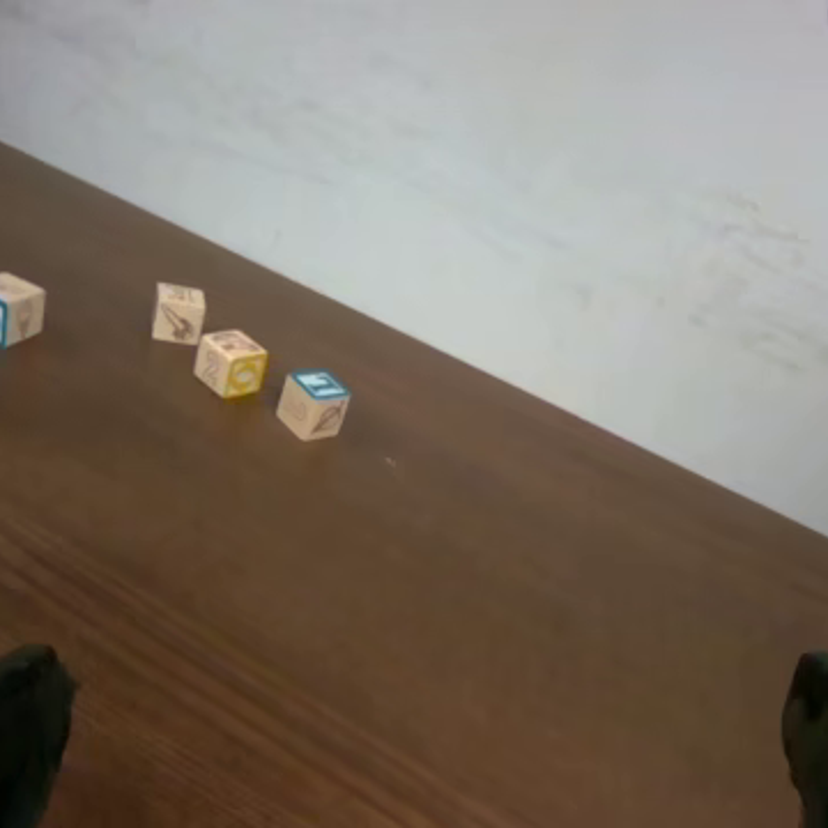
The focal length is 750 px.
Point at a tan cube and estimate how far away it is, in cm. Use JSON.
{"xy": [316, 394], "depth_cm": 45.0}
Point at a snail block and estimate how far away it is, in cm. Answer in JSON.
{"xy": [3, 297], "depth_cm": 42.4}
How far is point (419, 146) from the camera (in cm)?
59.4
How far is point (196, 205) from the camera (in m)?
0.679
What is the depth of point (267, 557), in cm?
36.2
